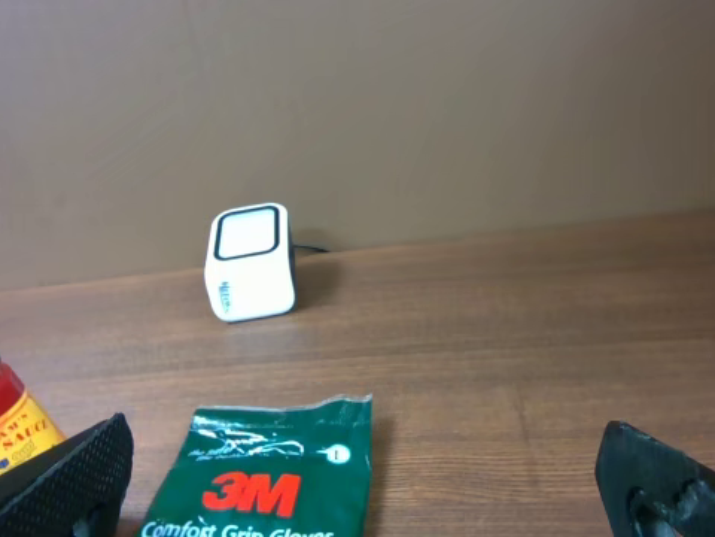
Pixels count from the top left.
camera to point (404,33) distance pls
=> Looks like 52 cm.
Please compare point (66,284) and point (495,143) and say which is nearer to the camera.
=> Closer: point (495,143)
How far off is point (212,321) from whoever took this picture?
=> 53 cm.
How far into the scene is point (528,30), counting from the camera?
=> 51 cm.
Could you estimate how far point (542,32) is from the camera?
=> It's about 51 cm away.
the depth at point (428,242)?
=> Roughly 62 cm from the viewpoint.
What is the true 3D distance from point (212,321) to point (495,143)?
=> It comes to 38 cm.
